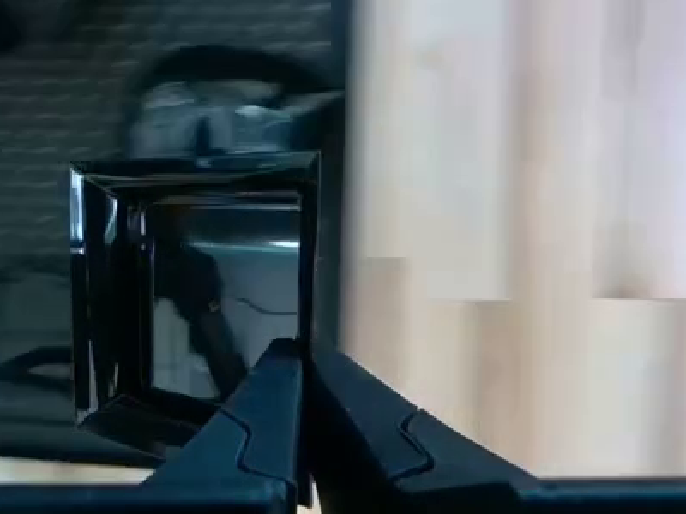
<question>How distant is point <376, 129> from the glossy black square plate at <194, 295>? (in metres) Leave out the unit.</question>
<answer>0.156</answer>
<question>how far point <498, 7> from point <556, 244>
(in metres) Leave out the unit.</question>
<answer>0.107</answer>
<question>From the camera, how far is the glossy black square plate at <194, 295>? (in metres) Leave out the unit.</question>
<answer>0.125</answer>
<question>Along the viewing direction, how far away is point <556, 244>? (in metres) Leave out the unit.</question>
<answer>0.266</answer>
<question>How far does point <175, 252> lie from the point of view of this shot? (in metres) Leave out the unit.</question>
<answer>0.124</answer>
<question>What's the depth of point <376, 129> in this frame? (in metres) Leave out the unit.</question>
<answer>0.258</answer>
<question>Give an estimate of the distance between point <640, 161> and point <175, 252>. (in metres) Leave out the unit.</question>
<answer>0.221</answer>
